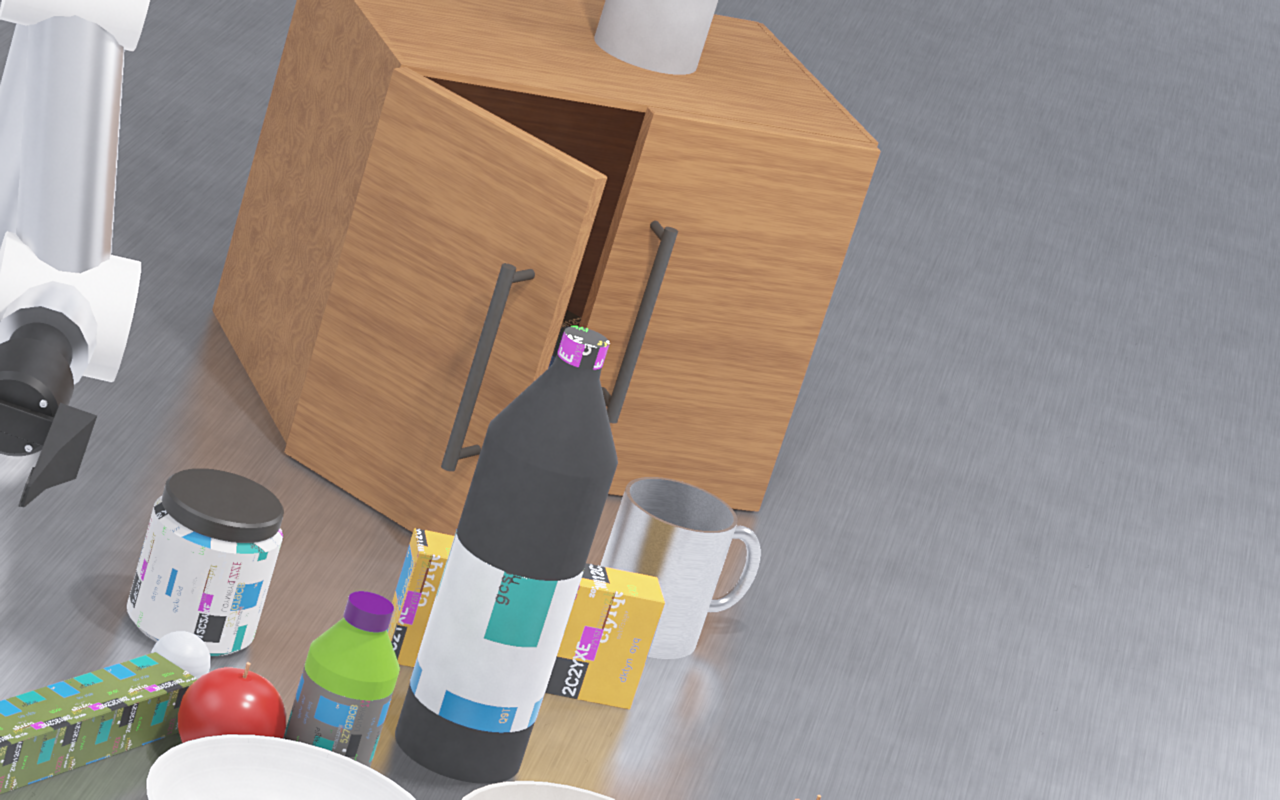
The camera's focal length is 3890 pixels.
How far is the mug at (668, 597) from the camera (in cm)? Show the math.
Real size ~ 13.3 cm
Opposite edges: (649, 656), (704, 490)
Apparent size = sqrt((704 - 649)**2 + (656 - 490)**2) = 175 px
Distance = focal length * real size / apparent size = 3890 * 13.3 / 175 = 295.6 cm
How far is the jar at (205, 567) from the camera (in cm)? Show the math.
Real size ~ 11.4 cm
Opposite edges: (188, 631), (231, 473)
Apparent size = sqrt((231 - 188)**2 + (631 - 473)**2) = 164 px
Distance = focal length * real size / apparent size = 3890 * 11.4 / 164 = 270.4 cm
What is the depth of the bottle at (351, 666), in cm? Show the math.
Real size ~ 10.4 cm
Opposite edges: (327, 749), (374, 593)
Apparent size = sqrt((374 - 327)**2 + (749 - 593)**2) = 163 px
Distance = focal length * real size / apparent size = 3890 * 10.4 / 163 = 248.2 cm
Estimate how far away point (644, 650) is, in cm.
273.2
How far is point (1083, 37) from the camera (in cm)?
480.3
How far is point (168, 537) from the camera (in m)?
2.60
